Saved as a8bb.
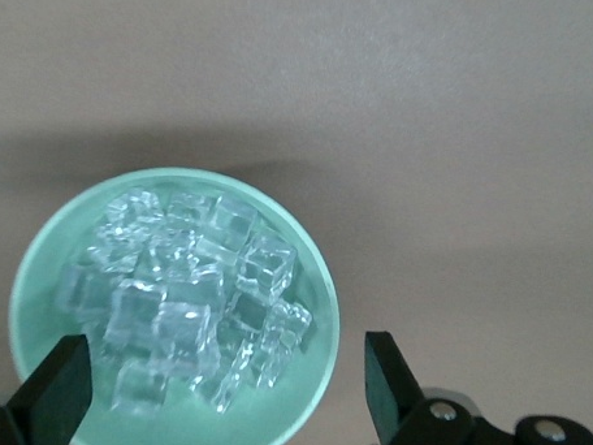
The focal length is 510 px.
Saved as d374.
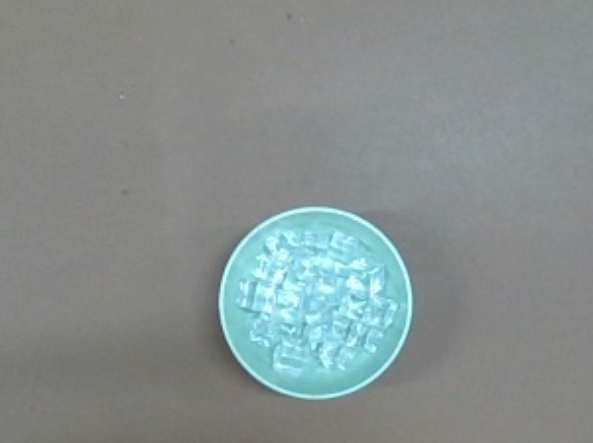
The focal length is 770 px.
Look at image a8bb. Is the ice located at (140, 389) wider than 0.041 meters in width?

No.

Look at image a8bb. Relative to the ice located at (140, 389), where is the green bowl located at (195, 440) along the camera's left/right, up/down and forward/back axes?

Right 0.027 meters / down 0.020 meters / back 0.007 meters.

